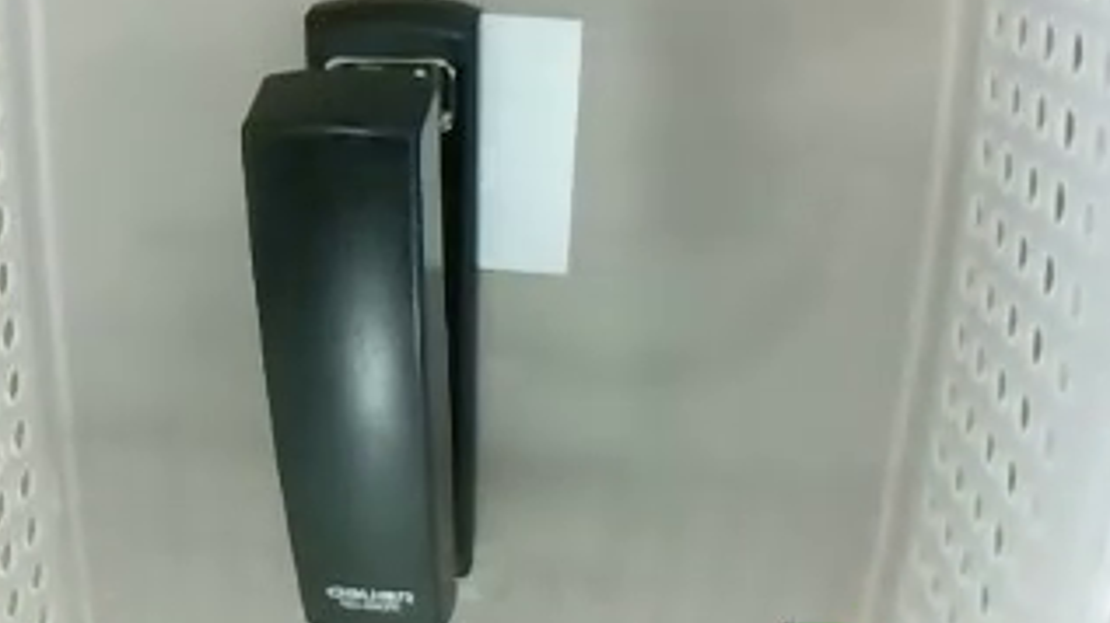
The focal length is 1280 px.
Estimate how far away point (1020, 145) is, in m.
0.203
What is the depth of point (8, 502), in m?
0.264
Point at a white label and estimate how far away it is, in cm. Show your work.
Position in the image: (530, 54)
Endpoints: (530, 19), (530, 271)
Apparent size = 271 - 19 = 252 px
Actual size ≈ 4.9 cm
Distance from the camera = focal length * actual size / apparent size = 1280 * 4.9 / 252 = 24.9 cm
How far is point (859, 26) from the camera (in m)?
0.224
